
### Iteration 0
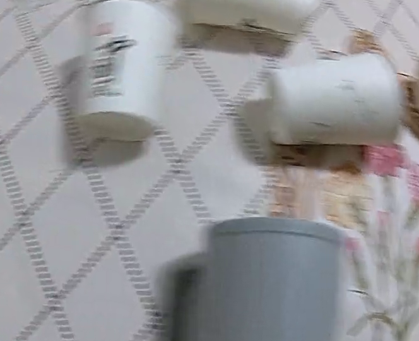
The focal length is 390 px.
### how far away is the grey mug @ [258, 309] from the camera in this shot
~17.3 centimeters.


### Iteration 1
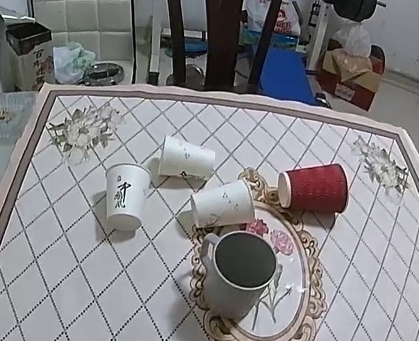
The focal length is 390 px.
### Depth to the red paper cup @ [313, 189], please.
~62.3 centimeters.

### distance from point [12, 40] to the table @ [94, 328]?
~99.5 centimeters.

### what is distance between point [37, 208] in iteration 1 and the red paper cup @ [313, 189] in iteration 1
~45.0 centimeters.

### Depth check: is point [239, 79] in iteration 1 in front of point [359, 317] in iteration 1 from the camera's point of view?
No.

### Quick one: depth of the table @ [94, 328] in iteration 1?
~45.8 centimeters.

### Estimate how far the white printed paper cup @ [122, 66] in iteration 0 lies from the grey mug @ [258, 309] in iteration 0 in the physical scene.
~16.0 centimeters.

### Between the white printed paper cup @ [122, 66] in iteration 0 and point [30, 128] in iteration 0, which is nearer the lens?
The white printed paper cup @ [122, 66] in iteration 0.

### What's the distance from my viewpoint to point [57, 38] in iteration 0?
~30.5 centimeters.

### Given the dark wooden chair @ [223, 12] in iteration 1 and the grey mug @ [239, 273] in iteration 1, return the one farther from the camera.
The dark wooden chair.

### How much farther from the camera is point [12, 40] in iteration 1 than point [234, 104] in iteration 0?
77.8 centimeters.

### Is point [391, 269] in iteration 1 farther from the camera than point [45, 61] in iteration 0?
Yes.

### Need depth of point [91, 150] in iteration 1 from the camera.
~69.0 centimeters.

